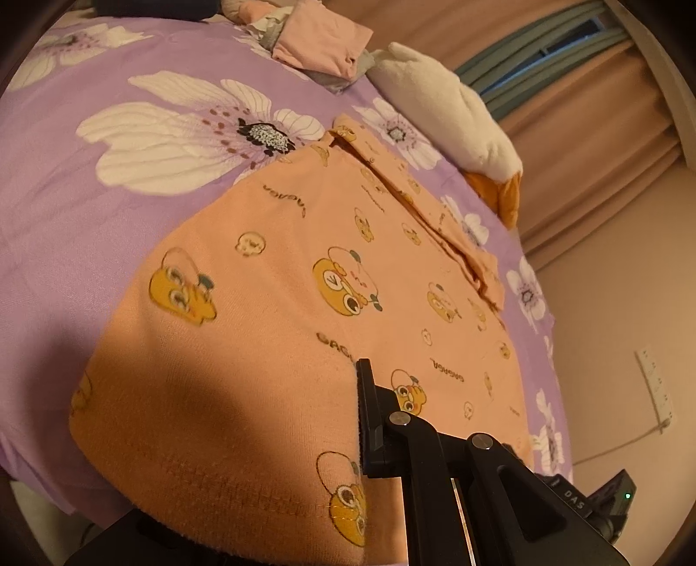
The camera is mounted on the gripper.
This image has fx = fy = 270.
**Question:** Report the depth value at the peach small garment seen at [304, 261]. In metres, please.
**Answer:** Around 0.113 metres.

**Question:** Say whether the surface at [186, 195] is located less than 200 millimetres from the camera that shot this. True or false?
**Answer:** true

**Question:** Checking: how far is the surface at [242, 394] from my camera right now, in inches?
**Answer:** The camera is 2.7 inches from the surface at [242, 394].

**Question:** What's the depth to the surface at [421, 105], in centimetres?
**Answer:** Estimated at 51.8 centimetres.

